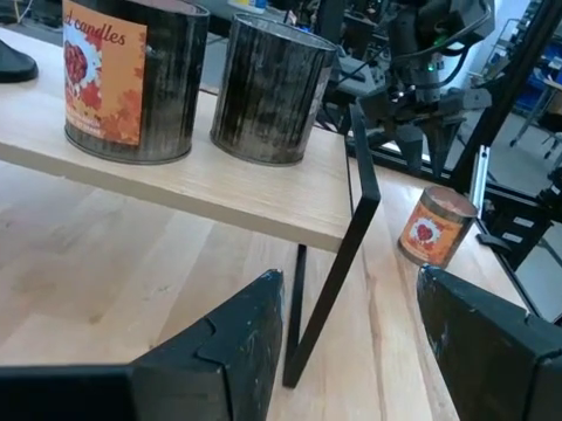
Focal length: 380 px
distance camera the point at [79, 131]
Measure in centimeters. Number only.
22.6

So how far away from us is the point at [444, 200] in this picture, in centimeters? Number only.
51.0

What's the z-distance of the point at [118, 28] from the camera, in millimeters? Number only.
193

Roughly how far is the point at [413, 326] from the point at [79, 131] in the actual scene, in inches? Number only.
13.5

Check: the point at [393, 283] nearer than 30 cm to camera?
No.

